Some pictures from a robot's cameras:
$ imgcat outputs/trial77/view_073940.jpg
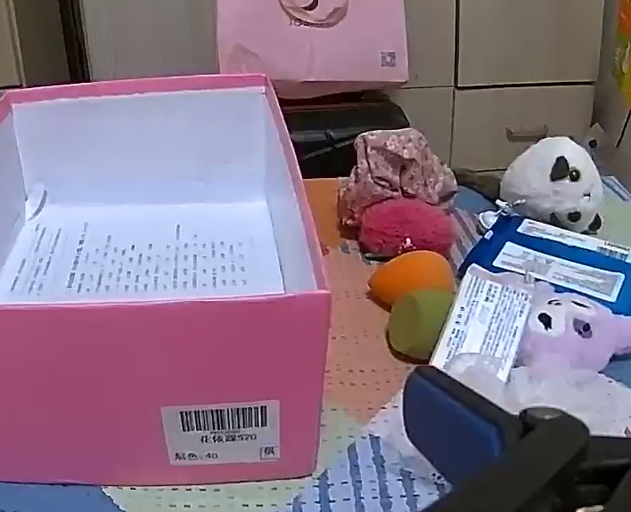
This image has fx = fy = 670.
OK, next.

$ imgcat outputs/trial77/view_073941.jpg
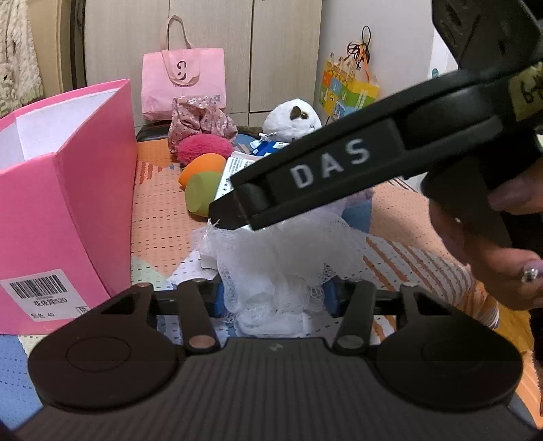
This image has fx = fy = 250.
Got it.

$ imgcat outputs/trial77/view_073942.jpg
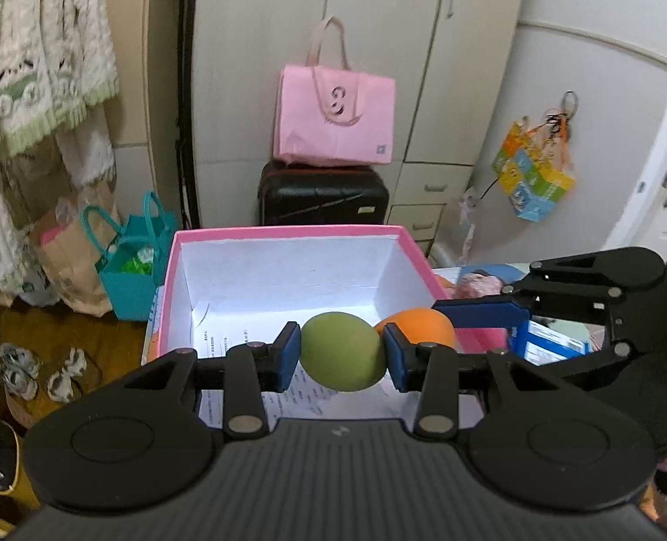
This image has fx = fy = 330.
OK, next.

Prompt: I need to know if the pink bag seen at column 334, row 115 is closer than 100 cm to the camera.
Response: yes

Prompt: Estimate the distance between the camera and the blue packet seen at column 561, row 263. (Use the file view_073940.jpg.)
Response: Somewhere near 43.5 cm.

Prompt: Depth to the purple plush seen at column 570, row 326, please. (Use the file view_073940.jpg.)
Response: It's roughly 35.2 cm from the lens.

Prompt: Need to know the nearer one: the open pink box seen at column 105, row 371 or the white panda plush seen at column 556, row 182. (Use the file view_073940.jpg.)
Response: The closer one is the open pink box.

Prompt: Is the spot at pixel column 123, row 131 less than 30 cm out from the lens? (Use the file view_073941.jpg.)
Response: yes

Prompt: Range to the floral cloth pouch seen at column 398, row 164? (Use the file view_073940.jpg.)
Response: That's 46.2 cm.

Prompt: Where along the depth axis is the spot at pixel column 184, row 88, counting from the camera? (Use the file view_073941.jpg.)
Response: Its depth is about 80.8 cm.

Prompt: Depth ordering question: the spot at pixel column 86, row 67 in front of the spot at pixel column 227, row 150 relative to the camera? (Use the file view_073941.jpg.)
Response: no

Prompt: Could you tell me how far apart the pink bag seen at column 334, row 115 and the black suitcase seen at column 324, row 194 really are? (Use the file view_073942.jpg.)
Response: Best guess: 21.6 cm.

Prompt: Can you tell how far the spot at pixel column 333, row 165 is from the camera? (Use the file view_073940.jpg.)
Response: 106.2 cm from the camera.

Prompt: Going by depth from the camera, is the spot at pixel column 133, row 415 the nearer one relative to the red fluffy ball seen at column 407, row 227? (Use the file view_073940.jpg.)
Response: yes

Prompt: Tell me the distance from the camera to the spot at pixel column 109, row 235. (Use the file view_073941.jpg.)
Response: About 12.9 cm from the camera.

